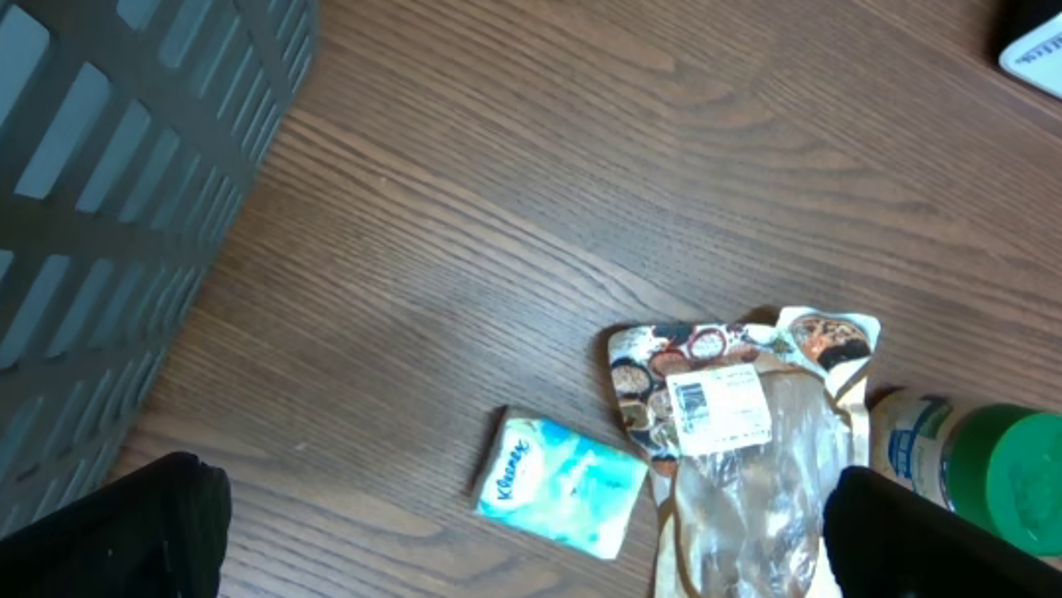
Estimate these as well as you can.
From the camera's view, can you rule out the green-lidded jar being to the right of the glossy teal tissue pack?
no

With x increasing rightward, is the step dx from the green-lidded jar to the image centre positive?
no

